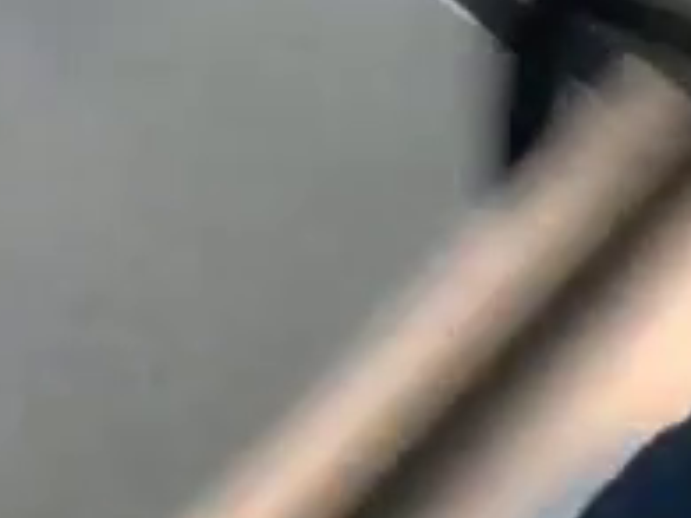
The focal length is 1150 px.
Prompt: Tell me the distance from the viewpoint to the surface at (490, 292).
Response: ~0.31 meters.

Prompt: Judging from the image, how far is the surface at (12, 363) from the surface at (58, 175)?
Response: ~0.22 meters.

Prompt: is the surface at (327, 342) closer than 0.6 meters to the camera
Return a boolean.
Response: False

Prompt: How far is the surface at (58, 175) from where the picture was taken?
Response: ~1.32 meters.

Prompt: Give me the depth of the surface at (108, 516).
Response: ~1.13 meters.

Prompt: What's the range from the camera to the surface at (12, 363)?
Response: ~1.22 meters.

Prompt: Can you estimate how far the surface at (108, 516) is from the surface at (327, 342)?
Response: ~0.27 meters.

